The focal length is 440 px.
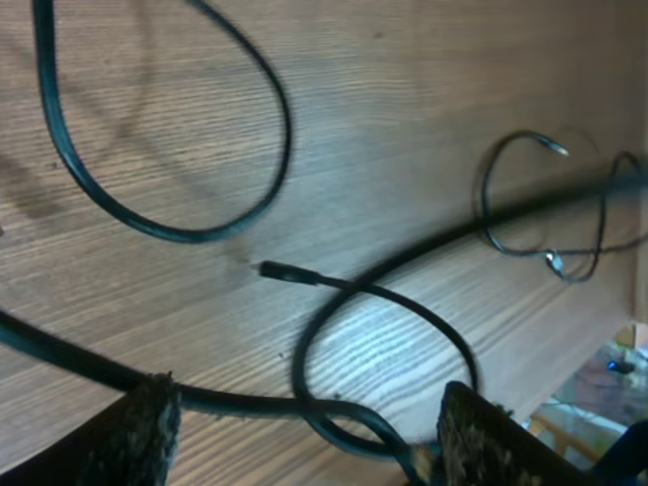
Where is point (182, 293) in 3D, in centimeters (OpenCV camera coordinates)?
(-8.7, 3.1, 26.9)

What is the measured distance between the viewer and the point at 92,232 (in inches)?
9.20

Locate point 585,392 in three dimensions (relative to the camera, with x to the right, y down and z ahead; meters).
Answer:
(1.321, 0.755, 2.222)

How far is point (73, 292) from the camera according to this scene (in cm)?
23.2

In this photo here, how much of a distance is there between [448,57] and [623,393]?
2.372 m

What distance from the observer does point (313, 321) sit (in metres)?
0.334

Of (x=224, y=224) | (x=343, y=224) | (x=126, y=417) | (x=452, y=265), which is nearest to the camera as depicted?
(x=126, y=417)

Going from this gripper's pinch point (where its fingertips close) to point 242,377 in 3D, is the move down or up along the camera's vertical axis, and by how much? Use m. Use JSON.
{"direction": "down", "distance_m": 0.060}

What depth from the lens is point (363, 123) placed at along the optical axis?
0.334 meters

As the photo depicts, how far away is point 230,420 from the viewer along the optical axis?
11.97 inches

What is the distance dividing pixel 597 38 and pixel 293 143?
450 millimetres

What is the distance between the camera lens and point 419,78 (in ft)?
1.187

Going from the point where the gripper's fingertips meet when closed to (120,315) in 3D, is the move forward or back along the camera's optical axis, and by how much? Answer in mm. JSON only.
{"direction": "forward", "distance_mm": 154}

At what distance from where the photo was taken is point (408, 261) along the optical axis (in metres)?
0.388

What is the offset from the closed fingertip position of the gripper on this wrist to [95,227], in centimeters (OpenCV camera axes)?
(-12.1, -4.2, 13.9)

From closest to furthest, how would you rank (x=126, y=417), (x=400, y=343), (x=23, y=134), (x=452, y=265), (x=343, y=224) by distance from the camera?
(x=126, y=417) → (x=23, y=134) → (x=343, y=224) → (x=400, y=343) → (x=452, y=265)

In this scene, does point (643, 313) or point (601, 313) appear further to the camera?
point (643, 313)

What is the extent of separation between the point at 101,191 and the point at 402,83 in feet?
0.787

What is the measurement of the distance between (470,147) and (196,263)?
0.280m

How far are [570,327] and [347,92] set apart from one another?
0.485 meters

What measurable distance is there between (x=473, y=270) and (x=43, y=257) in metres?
0.372

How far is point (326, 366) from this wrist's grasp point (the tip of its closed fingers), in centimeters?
26.2

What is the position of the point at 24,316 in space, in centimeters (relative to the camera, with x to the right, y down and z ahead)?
(-15.4, 3.8, 22.0)

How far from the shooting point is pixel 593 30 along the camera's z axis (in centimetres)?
51.6

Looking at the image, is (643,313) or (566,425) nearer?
(643,313)

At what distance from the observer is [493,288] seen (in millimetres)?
476

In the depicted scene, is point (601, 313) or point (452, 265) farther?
point (601, 313)
